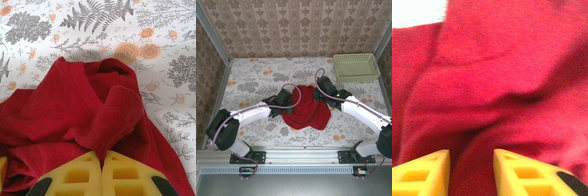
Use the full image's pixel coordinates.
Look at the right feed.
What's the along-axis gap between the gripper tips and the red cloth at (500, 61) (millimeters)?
35
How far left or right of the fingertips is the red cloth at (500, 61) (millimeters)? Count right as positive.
+19
